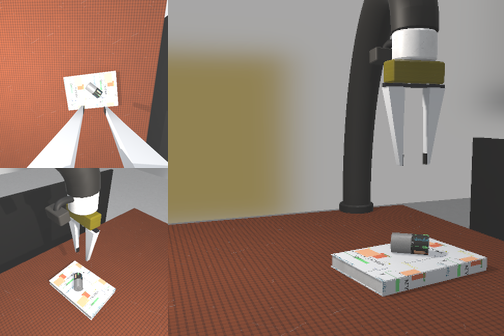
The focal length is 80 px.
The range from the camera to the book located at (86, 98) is thirty-three centimetres.
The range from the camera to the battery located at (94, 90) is twenty-nine centimetres.
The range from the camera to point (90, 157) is thirty-nine centimetres.
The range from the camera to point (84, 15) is thirty centimetres.
